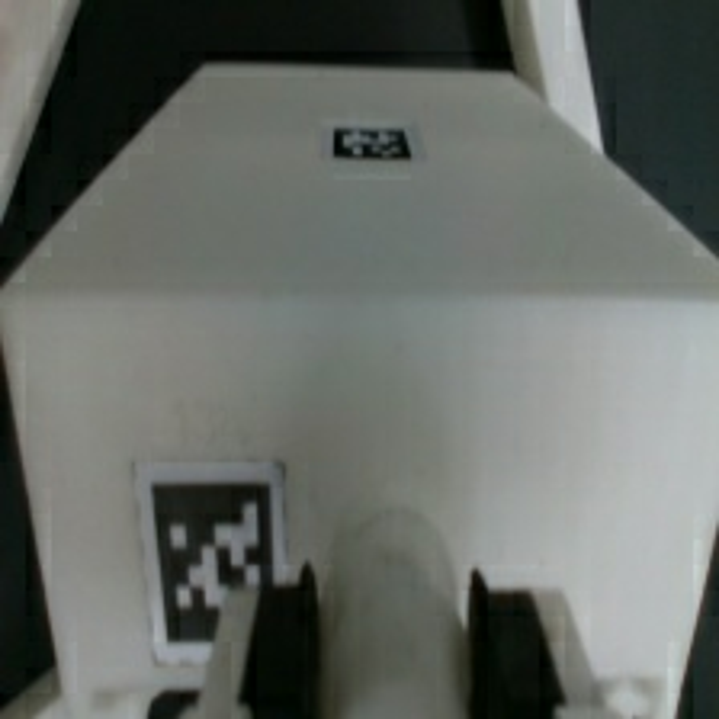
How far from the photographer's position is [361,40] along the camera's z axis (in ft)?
0.81

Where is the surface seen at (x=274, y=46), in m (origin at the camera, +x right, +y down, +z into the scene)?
(-0.043, -0.083, 0.243)

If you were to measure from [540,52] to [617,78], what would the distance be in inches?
2.32

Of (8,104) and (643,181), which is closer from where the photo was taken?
(8,104)

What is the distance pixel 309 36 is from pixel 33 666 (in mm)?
233

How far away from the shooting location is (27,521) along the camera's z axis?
259 mm

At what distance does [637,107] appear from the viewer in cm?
26.1

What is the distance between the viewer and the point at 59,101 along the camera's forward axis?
0.24 m

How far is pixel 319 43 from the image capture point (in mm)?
244

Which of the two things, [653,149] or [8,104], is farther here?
[653,149]

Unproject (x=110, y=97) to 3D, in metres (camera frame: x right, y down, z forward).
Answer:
(-0.119, -0.068, 0.239)

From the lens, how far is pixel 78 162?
0.24 meters

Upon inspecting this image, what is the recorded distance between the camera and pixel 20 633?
0.870 feet

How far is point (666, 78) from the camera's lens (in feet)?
0.85

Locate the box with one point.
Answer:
[354,290]

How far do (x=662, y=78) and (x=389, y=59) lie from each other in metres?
0.14

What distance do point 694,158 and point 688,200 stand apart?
0.041 feet
